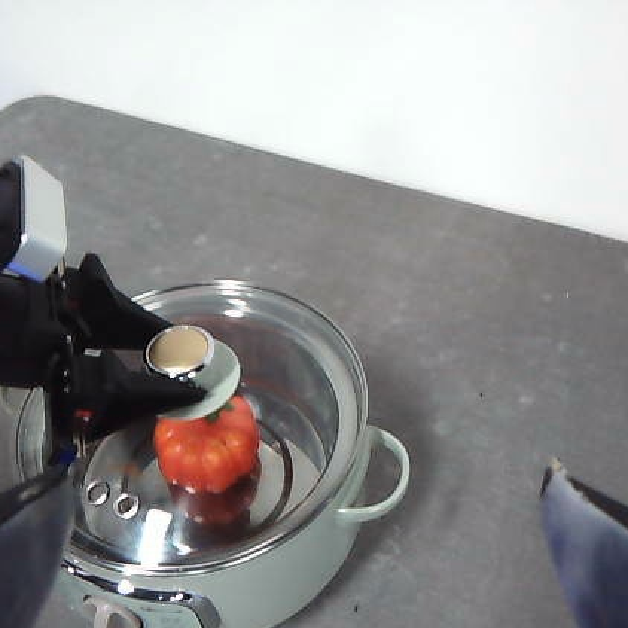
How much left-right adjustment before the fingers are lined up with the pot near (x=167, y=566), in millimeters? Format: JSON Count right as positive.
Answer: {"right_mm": -82}
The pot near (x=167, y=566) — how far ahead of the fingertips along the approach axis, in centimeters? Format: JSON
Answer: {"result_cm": 20.3}
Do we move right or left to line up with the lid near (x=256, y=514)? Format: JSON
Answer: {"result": "left"}
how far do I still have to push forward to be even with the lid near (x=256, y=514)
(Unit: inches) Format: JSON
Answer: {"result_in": 13.3}
